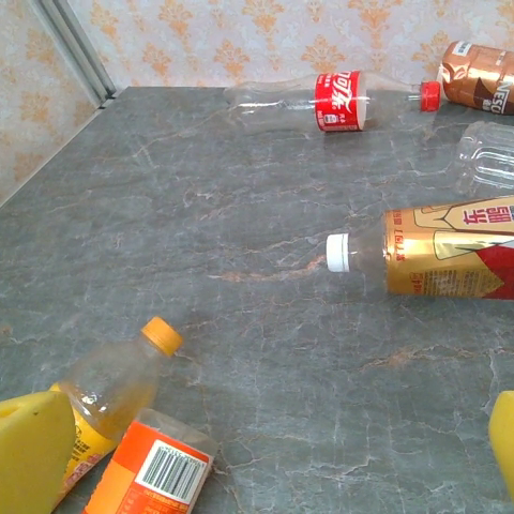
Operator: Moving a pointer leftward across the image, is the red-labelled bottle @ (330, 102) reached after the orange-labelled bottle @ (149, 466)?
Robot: No.
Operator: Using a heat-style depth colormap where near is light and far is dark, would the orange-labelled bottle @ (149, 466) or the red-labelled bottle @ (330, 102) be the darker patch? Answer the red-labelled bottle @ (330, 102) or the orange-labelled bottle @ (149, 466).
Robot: The red-labelled bottle.
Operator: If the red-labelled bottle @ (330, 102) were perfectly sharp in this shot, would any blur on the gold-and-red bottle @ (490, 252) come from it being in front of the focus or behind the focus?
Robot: In front of the focus.
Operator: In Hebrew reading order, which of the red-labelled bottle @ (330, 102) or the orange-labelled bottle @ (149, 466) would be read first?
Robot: The red-labelled bottle.
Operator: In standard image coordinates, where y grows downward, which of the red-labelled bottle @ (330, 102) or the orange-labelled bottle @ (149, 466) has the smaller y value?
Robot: The red-labelled bottle.
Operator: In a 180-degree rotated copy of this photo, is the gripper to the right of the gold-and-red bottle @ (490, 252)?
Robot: Yes.
